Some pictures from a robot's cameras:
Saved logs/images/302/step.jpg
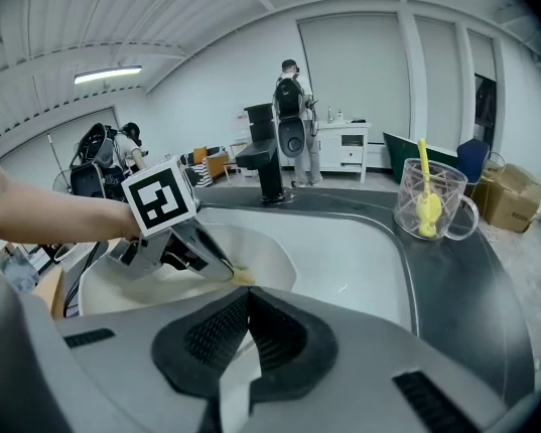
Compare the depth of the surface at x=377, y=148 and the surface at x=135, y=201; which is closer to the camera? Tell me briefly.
The surface at x=135, y=201, I think.
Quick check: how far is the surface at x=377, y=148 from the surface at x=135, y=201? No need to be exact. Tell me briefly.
roughly 2.86 m
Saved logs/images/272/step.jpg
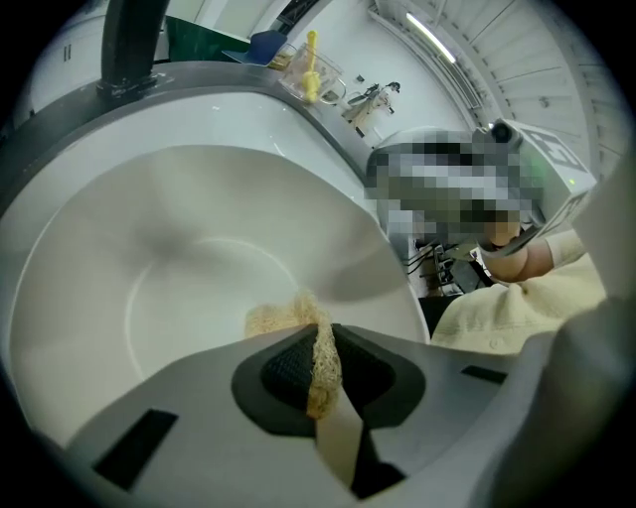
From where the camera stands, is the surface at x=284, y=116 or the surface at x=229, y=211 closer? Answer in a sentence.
That's the surface at x=229, y=211.
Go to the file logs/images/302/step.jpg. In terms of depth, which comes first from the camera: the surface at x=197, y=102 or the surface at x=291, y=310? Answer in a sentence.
I'd say the surface at x=291, y=310.
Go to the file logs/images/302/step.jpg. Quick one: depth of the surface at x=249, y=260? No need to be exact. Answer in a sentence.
I'd say 0.31 m.
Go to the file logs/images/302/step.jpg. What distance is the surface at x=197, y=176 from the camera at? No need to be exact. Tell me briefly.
About 2.84 m.
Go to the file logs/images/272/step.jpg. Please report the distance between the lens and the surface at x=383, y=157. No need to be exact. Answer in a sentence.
It's about 0.07 m away.
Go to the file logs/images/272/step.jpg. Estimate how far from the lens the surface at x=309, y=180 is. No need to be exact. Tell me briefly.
Roughly 0.15 m.
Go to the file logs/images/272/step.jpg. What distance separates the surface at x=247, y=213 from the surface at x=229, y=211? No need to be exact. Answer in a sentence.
That's roughly 0.02 m.
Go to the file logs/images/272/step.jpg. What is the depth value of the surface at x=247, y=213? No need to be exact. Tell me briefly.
Looks like 0.16 m.
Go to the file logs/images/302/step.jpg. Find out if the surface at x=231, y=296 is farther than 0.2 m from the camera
no
